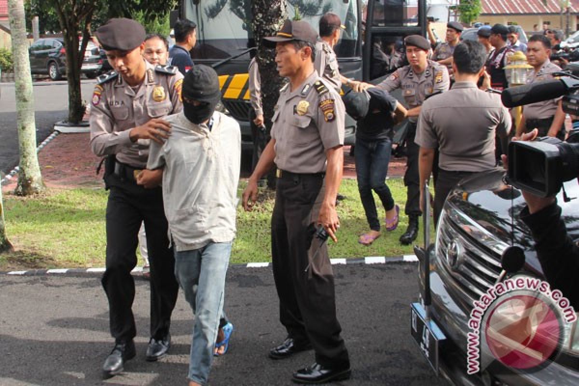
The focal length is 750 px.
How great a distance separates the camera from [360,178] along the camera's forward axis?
7043 millimetres

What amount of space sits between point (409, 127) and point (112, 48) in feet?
12.2

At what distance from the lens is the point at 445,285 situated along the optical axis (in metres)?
3.77

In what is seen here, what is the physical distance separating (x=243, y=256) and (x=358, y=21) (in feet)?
16.0

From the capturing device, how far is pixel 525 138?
4.25 metres

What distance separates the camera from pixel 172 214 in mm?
4066

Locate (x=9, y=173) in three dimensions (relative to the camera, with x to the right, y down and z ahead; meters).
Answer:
(-4.13, -0.28, 10.98)

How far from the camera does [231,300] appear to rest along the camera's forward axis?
565 centimetres

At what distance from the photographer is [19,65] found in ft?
27.5

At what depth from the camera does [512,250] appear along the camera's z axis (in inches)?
120

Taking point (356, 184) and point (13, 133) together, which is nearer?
point (356, 184)

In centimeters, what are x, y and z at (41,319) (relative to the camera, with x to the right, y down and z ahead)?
(-177, 90, 532)

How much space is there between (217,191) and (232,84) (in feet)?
21.4

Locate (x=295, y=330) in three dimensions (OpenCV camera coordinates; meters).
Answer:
(0.04, 0.86, 4.64)

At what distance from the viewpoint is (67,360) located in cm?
462

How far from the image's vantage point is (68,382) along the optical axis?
4316 millimetres

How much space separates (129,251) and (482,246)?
6.85 feet

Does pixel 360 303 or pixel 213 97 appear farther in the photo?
pixel 360 303

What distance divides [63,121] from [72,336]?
1106 cm

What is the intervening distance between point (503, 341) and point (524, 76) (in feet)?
21.4

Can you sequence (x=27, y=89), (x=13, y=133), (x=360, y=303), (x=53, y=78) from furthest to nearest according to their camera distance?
(x=53, y=78)
(x=13, y=133)
(x=27, y=89)
(x=360, y=303)

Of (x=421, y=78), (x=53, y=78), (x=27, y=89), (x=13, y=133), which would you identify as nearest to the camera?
(x=421, y=78)

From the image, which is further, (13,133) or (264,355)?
(13,133)
